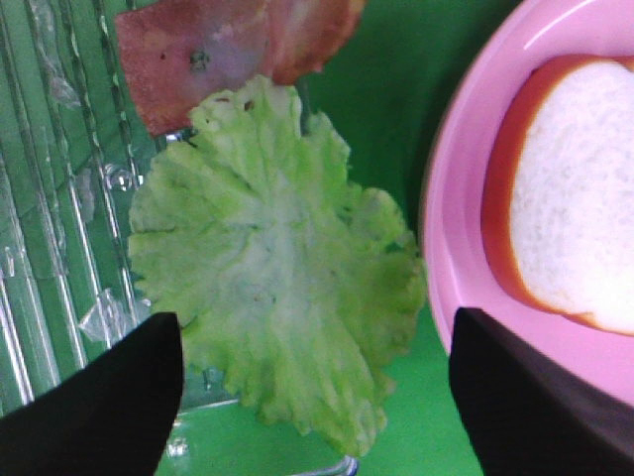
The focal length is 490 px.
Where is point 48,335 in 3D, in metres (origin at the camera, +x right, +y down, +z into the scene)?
(-0.098, 0.044, 0.182)

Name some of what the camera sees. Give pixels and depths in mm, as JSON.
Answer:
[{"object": "lettuce", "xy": [268, 298], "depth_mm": 165}]

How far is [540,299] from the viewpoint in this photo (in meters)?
0.182

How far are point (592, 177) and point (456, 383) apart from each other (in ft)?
0.327

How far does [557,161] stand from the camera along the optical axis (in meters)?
0.172

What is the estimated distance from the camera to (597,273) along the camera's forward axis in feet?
0.588

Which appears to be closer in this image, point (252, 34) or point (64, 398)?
point (64, 398)

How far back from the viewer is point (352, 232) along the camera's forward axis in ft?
0.411

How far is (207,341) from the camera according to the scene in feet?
0.598

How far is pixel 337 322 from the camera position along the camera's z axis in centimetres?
13.7

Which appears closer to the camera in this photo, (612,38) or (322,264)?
(322,264)

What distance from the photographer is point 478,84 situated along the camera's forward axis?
16.9 centimetres

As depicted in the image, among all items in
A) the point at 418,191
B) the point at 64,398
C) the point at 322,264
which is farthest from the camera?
the point at 418,191

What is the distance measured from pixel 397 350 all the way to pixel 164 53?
0.408 feet

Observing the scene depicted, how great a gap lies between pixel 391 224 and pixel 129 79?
110 mm

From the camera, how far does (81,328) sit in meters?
0.183

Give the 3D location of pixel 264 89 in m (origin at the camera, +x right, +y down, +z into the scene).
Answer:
(-0.014, -0.036, 0.139)
